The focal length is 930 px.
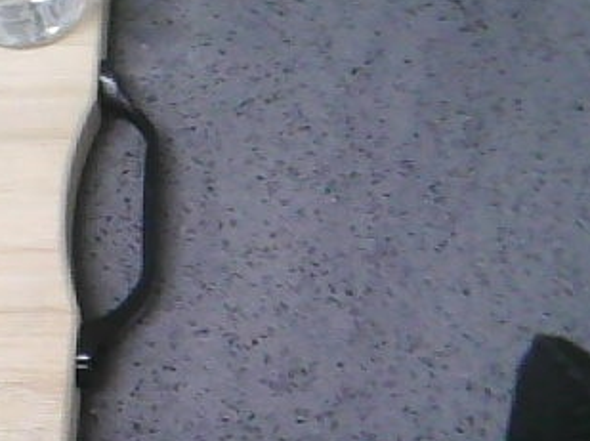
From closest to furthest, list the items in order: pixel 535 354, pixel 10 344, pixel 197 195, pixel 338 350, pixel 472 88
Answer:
pixel 535 354, pixel 10 344, pixel 338 350, pixel 197 195, pixel 472 88

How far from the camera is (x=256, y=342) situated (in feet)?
0.92

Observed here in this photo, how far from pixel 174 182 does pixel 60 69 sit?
0.179 feet

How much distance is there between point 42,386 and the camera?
0.824 feet

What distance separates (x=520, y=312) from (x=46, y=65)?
0.17 m

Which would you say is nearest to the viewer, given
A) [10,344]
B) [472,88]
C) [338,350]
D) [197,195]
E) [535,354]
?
[535,354]

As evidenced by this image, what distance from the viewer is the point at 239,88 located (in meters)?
0.33

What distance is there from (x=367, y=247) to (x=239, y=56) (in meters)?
0.09

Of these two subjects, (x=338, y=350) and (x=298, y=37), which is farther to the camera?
(x=298, y=37)

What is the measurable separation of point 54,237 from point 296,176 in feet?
0.28

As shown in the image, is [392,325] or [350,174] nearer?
[392,325]

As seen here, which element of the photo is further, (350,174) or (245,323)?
(350,174)

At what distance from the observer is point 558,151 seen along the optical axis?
1.056 ft

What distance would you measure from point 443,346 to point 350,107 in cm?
9.1

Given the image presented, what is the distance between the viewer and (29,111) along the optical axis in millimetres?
297

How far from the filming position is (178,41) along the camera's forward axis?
33.9 centimetres

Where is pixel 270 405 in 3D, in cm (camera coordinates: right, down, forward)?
(-0.7, 5.3, 27.2)

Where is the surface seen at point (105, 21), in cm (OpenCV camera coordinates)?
(-6.9, -7.3, 33.3)

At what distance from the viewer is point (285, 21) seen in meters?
0.35

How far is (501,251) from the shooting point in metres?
0.30

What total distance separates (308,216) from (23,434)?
112 mm

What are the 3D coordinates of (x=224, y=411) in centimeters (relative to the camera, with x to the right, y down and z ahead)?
(-2.0, 5.4, 27.0)

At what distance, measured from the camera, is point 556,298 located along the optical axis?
29.5 centimetres
